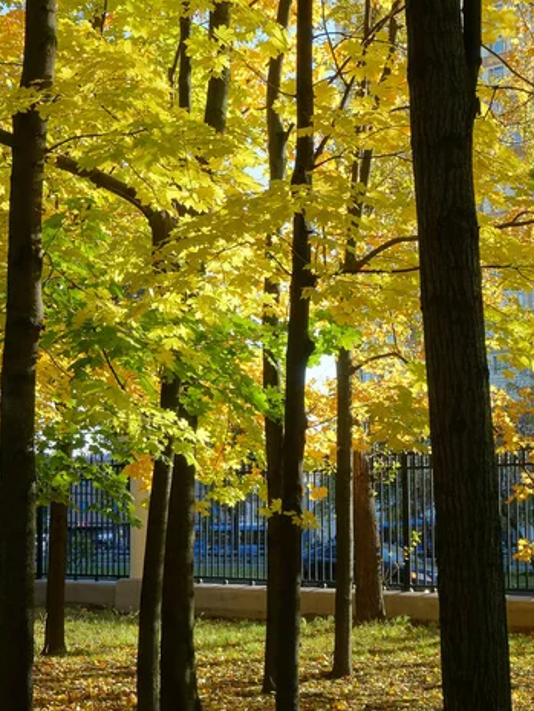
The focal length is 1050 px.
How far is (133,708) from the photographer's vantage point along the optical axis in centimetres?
1037

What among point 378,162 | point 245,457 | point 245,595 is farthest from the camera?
point 245,595

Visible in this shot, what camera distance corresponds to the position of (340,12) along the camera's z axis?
12336 millimetres

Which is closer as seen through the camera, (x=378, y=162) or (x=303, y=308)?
(x=303, y=308)

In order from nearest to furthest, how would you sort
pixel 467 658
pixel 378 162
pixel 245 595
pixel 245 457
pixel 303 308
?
pixel 467 658
pixel 303 308
pixel 245 457
pixel 378 162
pixel 245 595

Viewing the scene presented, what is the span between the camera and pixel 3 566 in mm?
6752

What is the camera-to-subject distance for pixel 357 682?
11430 mm

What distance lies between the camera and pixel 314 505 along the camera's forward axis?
2008cm

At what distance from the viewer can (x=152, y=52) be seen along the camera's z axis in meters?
9.32

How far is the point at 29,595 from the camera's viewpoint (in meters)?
6.79

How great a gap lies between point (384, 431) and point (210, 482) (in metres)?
2.27

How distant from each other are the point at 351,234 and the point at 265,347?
237 centimetres

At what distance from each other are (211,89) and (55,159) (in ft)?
7.13

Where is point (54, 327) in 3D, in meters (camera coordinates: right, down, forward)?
(-1.74, -0.23, 8.64)

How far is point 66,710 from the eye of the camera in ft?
33.6

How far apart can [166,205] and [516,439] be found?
23.0 ft

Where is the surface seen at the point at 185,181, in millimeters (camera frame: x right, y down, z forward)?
(-580, -1247, 7488)

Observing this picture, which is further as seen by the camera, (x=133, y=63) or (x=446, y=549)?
(x=133, y=63)

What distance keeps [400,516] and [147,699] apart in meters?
10.4

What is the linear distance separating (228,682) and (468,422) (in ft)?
27.3

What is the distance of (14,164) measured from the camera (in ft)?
23.5

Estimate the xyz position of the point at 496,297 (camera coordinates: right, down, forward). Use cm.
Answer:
(288, -73, 1316)

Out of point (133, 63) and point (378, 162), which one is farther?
point (378, 162)
